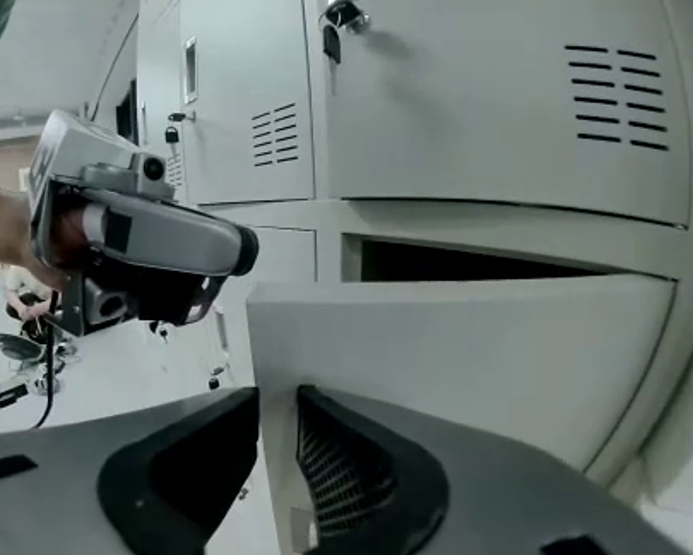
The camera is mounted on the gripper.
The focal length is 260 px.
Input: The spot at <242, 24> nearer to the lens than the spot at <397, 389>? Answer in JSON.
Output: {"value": false}
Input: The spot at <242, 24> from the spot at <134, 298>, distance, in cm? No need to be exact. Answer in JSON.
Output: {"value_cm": 34}
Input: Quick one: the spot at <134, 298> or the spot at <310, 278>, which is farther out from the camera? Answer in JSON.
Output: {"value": "spot at <310, 278>"}
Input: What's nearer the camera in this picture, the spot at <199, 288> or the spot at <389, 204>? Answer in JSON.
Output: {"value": "spot at <199, 288>"}
